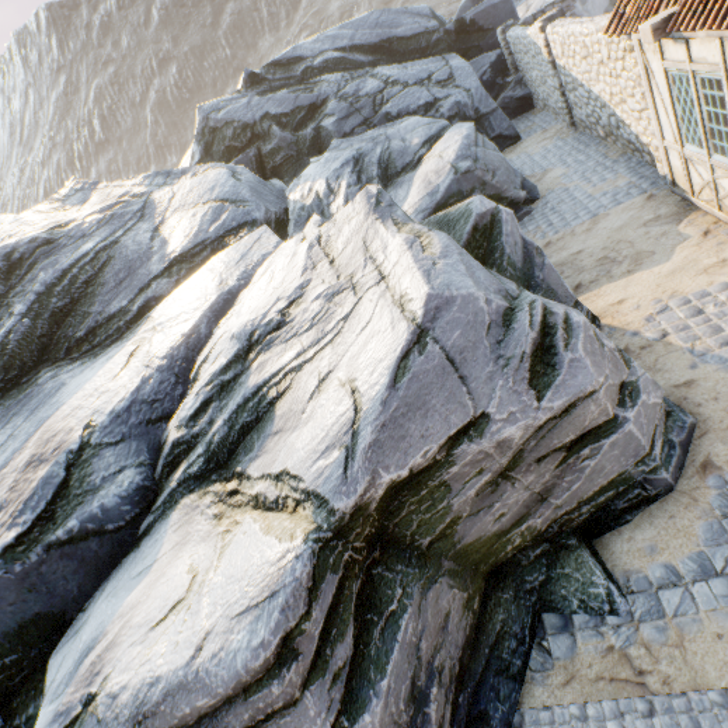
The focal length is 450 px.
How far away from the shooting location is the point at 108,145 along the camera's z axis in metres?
76.4

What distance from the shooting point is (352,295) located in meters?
4.83

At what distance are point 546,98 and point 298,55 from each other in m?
10.7

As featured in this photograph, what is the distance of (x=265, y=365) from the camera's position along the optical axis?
16.9 ft

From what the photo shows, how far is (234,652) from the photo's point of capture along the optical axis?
309cm

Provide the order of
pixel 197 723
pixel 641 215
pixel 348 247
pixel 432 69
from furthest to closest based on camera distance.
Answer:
pixel 432 69 > pixel 641 215 > pixel 348 247 > pixel 197 723

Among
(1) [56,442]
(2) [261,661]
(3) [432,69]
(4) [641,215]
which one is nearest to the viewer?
(2) [261,661]

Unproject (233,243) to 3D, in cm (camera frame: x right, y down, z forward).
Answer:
(-308, -286, 1032)

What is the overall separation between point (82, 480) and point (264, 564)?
3706 mm

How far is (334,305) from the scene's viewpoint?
494cm

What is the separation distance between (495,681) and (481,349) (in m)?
2.91

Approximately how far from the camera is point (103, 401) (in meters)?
6.76

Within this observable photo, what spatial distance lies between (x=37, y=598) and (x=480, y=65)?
22.0m

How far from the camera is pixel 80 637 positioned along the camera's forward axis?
4901 millimetres

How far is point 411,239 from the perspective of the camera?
4.73 metres

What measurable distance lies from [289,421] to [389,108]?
14963 mm

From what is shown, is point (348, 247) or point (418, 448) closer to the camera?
point (418, 448)

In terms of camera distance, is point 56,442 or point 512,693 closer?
point 512,693

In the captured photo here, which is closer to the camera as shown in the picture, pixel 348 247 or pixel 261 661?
pixel 261 661

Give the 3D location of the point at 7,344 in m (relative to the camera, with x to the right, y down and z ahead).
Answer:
(-7.71, -0.45, 9.53)

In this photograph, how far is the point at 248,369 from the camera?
5406mm

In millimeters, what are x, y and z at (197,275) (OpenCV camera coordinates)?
(-3534, -1890, 9302)

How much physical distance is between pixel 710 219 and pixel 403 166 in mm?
7256
